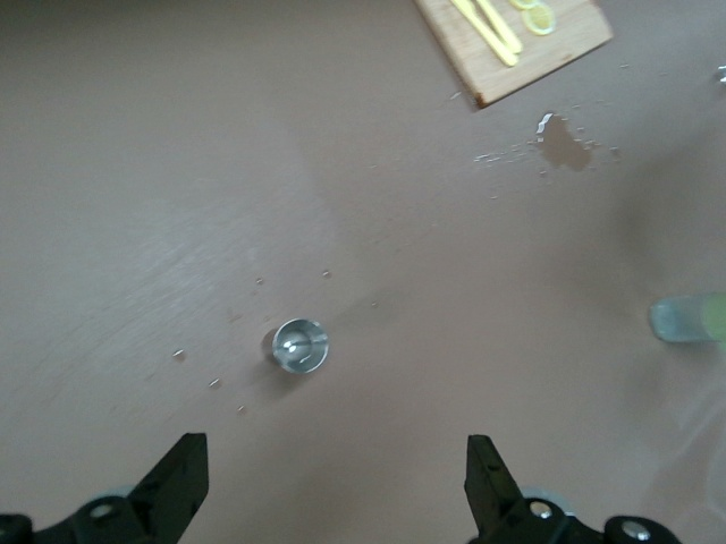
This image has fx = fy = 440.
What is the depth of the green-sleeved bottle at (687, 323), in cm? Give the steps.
Actual span ≈ 7.2 cm
Edges: (687, 296), (687, 342)
Apparent span = 342 - 296 = 46 px
Depth = focal length * actual span / apparent span = 440 * 7.2 / 46 = 68.9 cm
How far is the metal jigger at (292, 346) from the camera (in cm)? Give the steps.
Actual span ≈ 6.4 cm
Edges: (271, 346), (328, 346)
Apparent span = 328 - 271 = 57 px
Depth = focal length * actual span / apparent span = 440 * 6.4 / 57 = 49.4 cm
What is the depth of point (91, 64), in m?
0.47
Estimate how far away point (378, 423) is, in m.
0.52
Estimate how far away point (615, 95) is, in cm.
74.9
